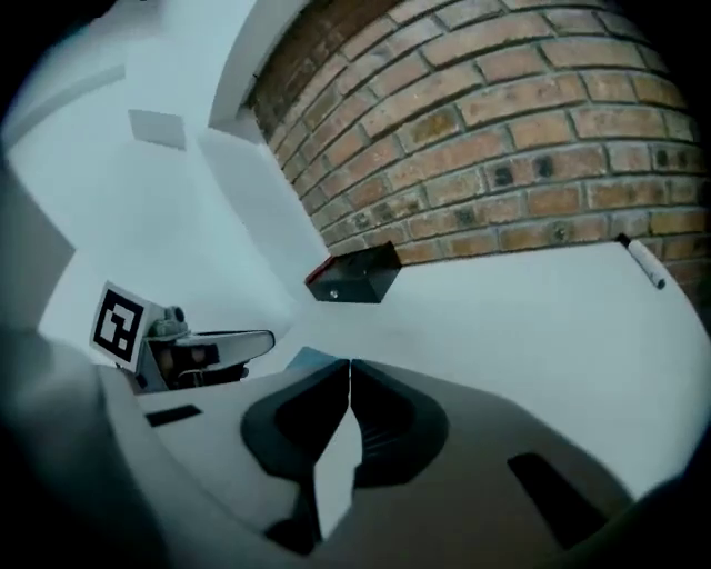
Input: What's the range from the camera to the spot at pixel (392,136)?
Output: 26 cm
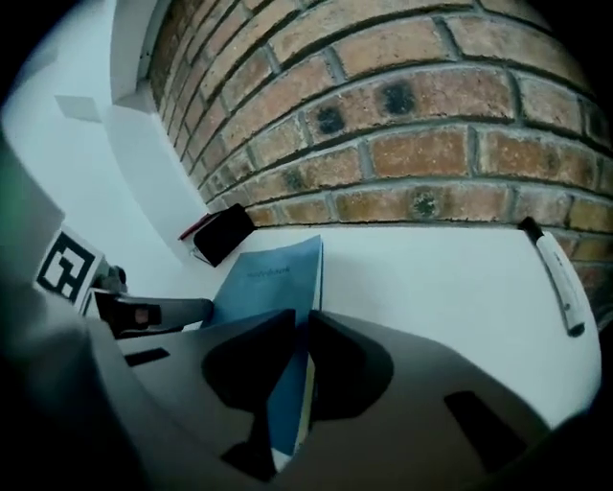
Input: What's the range from the camera to the spot at pixel (392,262)?
Output: 14 cm
